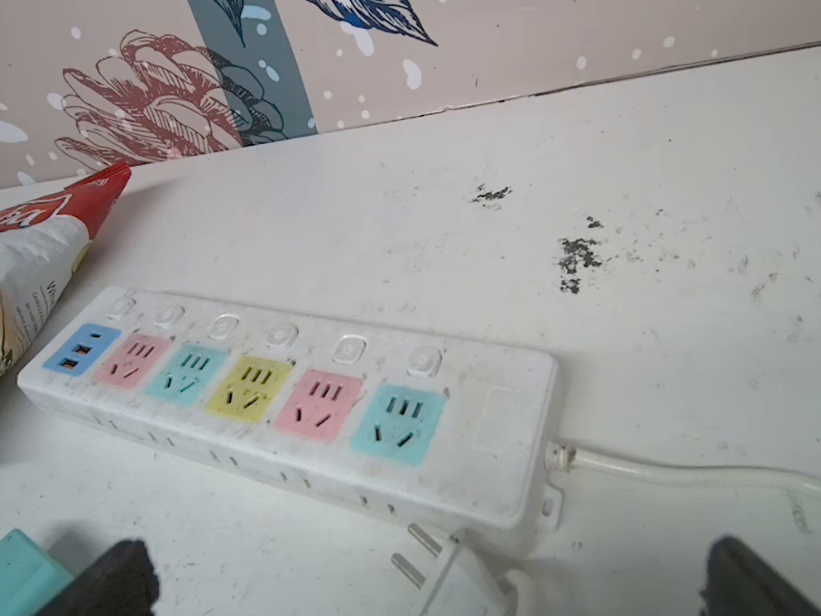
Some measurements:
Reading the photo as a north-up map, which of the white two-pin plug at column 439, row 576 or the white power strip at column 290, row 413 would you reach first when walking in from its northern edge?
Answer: the white power strip
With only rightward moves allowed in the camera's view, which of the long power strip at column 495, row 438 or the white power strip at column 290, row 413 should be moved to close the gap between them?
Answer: the white power strip
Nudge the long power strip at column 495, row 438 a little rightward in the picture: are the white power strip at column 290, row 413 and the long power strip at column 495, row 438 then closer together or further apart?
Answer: further apart
